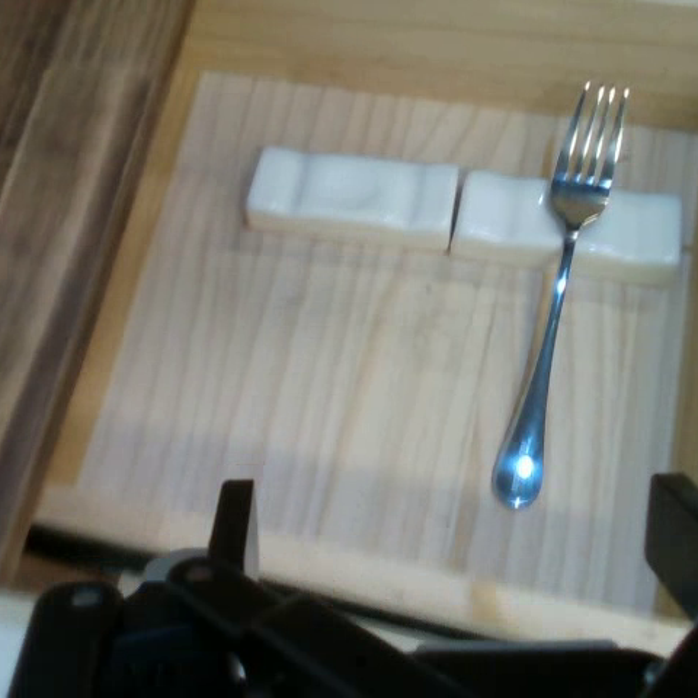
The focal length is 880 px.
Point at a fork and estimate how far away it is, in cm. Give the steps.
Location: (582, 181)
Edges: (506, 505), (603, 87)
Size in pixels = √((603 - 506)² + (505 - 87)²) = 429 px
Actual size ≈ 21.0 cm
Depth = focal length · actual size / size in pixels = 880 · 21.0 / 429 = 43.1 cm
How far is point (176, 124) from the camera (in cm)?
49.7
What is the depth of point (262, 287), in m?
0.46
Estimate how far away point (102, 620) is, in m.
0.12
